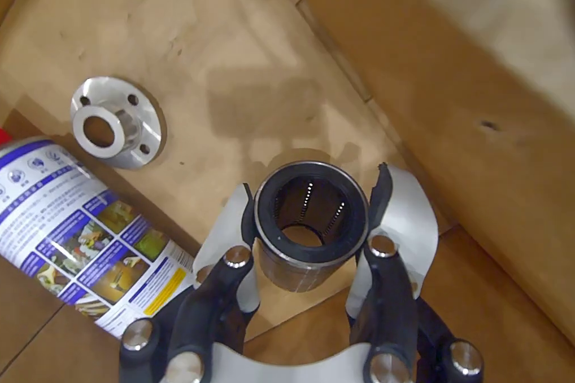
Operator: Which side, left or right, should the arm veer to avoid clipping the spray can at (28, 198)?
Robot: right
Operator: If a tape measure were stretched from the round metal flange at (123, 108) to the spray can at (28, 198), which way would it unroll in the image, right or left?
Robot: left
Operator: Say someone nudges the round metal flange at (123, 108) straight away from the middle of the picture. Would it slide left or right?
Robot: left
